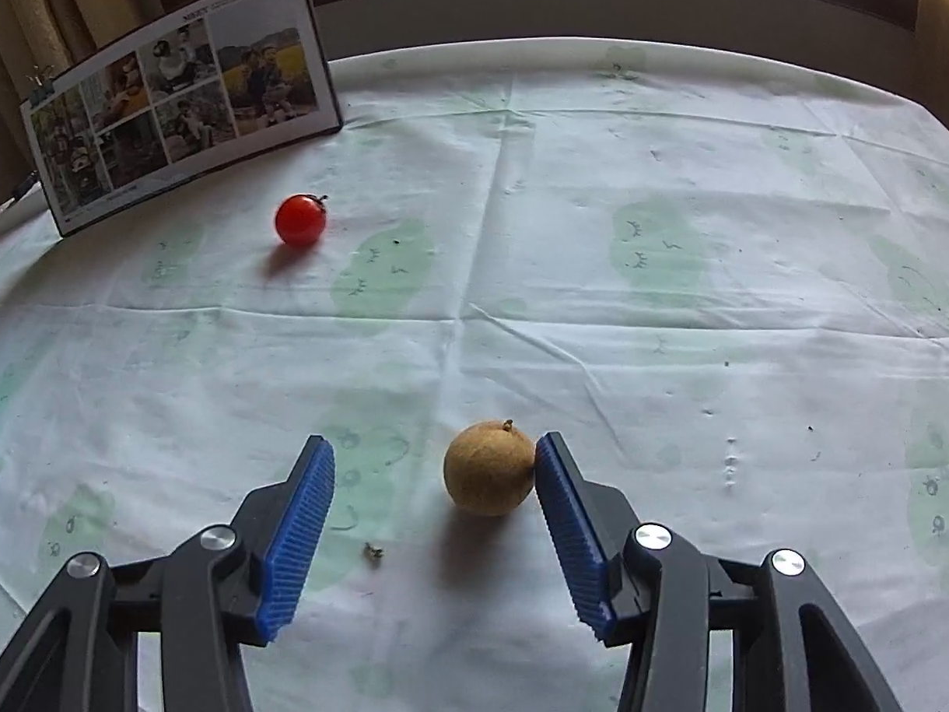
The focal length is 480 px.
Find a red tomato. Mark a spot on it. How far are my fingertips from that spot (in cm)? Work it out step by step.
Where the fingertips would meet: at (437, 454), depth ≈ 12.9 cm
Red tomato: at (301, 218), depth ≈ 23.2 cm
Ahead = object depth - fingertip depth = 23.2 - 12.9 = 10.3 cm
Right of the fingertips ≈ -6.8 cm
Down from the fingertips ≈ -8.9 cm
Straight-line distance = √(ahead² + right² + down²) = √(10.3² + (-6.8)² + (-8.9)²) = 15.2 cm
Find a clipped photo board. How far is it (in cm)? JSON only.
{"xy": [223, 81], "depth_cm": 31.2}
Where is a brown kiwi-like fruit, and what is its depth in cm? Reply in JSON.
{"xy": [486, 468], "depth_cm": 12.1}
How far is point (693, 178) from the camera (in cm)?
22.2
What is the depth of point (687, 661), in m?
0.046
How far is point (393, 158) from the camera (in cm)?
28.8
